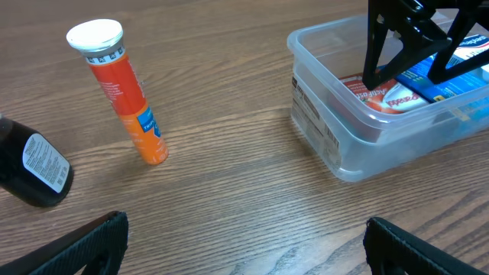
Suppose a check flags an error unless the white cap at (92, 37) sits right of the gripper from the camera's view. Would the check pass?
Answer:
no
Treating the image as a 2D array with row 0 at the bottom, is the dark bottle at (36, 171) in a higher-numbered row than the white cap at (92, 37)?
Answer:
no
